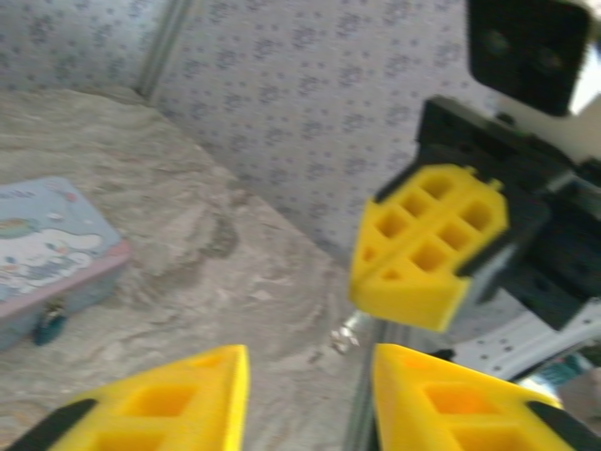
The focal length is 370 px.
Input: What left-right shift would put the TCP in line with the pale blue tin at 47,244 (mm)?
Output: Left 246 millimeters
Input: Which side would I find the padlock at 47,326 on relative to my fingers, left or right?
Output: Left
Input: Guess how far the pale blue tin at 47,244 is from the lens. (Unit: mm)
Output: 342 millimeters
